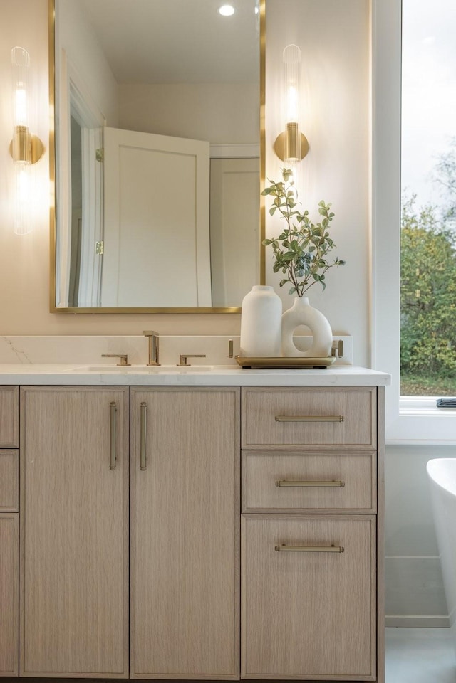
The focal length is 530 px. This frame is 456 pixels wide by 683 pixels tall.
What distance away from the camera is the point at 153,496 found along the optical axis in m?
1.46

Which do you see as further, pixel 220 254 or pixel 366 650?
pixel 220 254

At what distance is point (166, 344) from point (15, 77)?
1129 mm

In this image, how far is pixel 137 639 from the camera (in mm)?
1459

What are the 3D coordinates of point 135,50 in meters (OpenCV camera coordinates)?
(-0.35, -1.09, 1.97)

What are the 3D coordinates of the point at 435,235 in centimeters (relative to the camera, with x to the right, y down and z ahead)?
(81, -42, 206)

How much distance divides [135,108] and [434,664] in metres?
2.17

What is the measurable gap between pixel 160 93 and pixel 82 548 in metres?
1.59

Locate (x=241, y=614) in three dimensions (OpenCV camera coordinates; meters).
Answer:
(0.04, 0.75, 1.45)

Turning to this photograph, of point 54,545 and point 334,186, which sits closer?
point 54,545

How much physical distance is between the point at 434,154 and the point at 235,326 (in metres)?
1.03

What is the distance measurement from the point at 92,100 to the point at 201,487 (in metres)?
1.48

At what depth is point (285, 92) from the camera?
6.45 ft

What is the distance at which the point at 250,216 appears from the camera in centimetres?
198

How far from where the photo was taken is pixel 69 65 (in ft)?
6.50

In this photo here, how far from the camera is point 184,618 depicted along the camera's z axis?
146 cm

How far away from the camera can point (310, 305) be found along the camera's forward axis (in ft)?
6.31

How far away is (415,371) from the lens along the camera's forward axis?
2.06 metres

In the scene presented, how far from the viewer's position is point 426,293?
2.06m

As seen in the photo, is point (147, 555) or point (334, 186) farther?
point (334, 186)

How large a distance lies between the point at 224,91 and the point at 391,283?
3.14 feet
